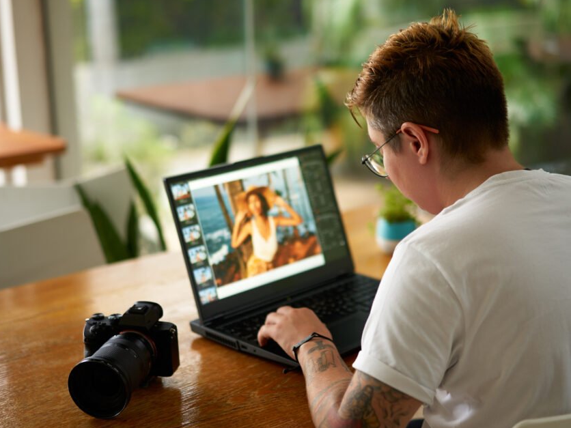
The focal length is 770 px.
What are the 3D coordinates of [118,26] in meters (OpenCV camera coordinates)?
(-0.85, -0.96, 3.97)

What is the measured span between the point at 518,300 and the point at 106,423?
67cm

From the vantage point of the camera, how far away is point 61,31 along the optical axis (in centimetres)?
381

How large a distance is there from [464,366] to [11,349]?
907 millimetres

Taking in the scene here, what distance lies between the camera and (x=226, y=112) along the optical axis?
4.49 metres

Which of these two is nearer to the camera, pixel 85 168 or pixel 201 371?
pixel 201 371

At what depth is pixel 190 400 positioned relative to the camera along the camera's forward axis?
1.32m

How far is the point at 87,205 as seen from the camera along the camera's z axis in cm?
261

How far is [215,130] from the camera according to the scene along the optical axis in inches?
175

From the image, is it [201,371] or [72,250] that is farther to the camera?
[72,250]

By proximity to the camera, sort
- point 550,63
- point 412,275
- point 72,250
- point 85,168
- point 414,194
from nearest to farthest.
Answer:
point 412,275, point 414,194, point 72,250, point 550,63, point 85,168

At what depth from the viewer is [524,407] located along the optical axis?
3.61ft

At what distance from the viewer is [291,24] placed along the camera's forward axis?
14.7ft

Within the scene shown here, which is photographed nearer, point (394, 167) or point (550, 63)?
point (394, 167)

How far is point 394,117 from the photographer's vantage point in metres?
1.24

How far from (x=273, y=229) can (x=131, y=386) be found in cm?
60

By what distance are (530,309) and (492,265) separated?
82mm

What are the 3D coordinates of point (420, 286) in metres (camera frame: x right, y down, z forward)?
(0.19, 0.10, 1.07)

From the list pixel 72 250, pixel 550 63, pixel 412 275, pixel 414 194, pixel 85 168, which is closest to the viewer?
pixel 412 275

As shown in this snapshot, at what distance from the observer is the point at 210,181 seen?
5.44 ft

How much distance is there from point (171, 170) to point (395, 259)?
3299mm

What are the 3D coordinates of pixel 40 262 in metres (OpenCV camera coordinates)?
(-0.68, 0.14, 2.18)

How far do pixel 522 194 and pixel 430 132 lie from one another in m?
0.17
